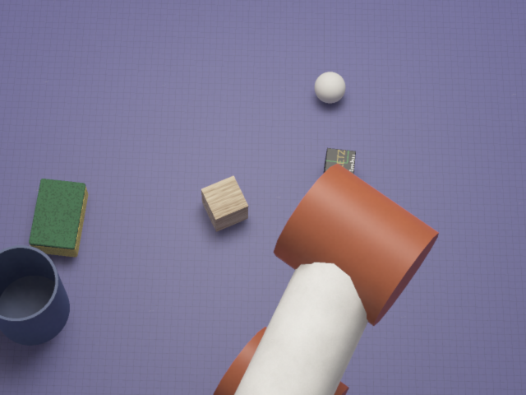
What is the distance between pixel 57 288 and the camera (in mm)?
1361

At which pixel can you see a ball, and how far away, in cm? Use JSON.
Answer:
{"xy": [329, 87], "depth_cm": 153.3}

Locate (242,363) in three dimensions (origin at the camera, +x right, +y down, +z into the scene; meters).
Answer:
(-0.020, 0.168, 1.231)

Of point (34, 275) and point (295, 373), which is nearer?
point (295, 373)

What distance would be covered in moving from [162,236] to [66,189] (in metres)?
0.129

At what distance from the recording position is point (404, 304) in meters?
1.469

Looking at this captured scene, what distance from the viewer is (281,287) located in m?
1.473

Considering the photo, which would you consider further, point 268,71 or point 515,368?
point 268,71

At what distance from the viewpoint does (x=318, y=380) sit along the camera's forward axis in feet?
3.304

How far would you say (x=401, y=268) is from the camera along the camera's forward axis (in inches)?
39.53

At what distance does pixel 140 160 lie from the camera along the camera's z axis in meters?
1.531

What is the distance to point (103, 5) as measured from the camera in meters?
1.612

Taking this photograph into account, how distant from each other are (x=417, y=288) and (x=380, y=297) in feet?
1.556

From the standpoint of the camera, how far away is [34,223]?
4.790 ft

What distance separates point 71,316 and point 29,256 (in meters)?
0.100

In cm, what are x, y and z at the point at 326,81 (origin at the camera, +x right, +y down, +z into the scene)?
(8.0, -14.6, 153.4)

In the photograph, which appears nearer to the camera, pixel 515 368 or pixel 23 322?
pixel 23 322

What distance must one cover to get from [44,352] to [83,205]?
0.183 m
